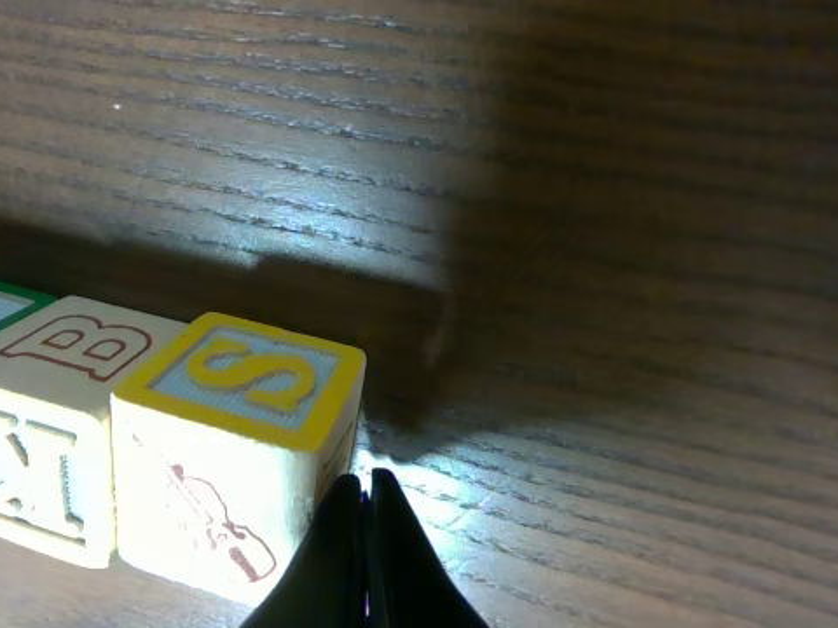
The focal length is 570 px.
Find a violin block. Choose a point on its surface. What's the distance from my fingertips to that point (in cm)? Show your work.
Where the fingertips would meet: pixel (349, 519), depth ≈ 9.5 cm
Violin block: pixel (28, 384), depth ≈ 8.2 cm
Forward = object depth − fingertip depth = 8.2 − 9.5 = -1.3 cm
Right of the fingertips ≈ -4.7 cm
Down from the fingertips ≈ -2.4 cm
Straight-line distance = √(forward² + right² + down²) = √((-1.3)² + (-4.7)² + (-2.4)²) = 5.4 cm
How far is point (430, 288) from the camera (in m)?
0.089
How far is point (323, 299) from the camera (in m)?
0.095
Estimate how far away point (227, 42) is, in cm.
8.3
